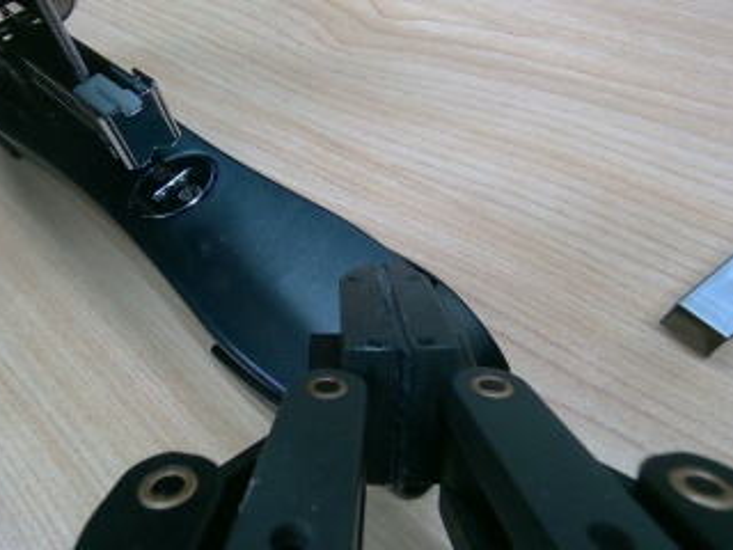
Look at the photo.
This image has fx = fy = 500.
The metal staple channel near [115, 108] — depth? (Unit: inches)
About 4.9 inches.

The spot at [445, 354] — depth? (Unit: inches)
About 2.7 inches.

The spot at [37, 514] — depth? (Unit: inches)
About 4.4 inches.

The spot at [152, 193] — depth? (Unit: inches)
About 5.7 inches.

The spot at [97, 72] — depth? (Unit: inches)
About 5.3 inches.

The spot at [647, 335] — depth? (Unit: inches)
About 4.9 inches.

